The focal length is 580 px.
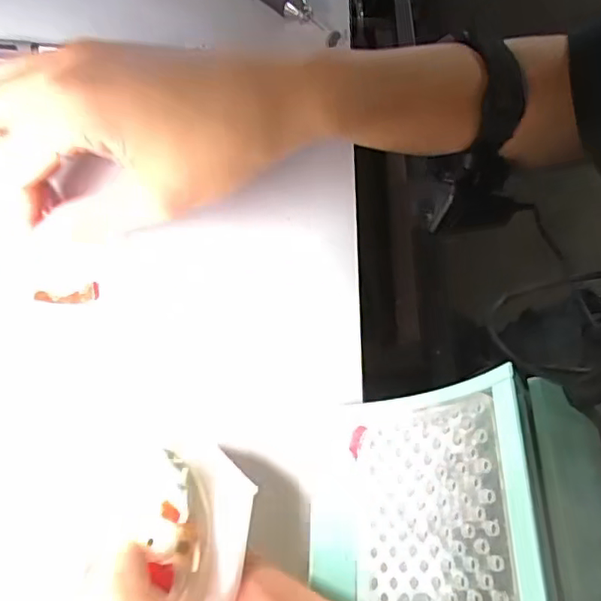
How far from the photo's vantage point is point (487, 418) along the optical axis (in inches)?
7.63

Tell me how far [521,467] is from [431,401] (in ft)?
0.14

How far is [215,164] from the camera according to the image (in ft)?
0.75

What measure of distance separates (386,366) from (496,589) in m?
0.22

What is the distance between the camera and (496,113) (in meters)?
0.30

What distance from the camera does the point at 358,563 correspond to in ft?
0.71

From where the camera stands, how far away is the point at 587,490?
190mm

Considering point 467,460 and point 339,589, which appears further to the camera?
point 339,589

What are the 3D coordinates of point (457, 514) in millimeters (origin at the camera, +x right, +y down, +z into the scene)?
(51, 67, 193)

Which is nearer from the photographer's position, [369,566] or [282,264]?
[369,566]

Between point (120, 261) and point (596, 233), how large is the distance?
38.2 centimetres

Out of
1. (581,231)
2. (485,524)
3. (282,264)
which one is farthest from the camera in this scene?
(581,231)

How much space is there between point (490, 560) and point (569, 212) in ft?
1.18

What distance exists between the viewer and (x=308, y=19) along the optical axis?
352mm

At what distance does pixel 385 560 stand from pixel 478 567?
1.50 inches

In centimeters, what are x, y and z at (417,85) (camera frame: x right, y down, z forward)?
(5.7, -10.5, 26.6)

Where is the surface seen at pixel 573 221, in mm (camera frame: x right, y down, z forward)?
(228, -66, 463)

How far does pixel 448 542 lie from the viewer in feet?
0.63

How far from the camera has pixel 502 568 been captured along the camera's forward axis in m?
0.18

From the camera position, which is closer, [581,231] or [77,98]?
[77,98]

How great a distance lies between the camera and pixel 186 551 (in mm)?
193

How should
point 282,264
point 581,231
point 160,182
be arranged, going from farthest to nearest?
point 581,231 → point 282,264 → point 160,182
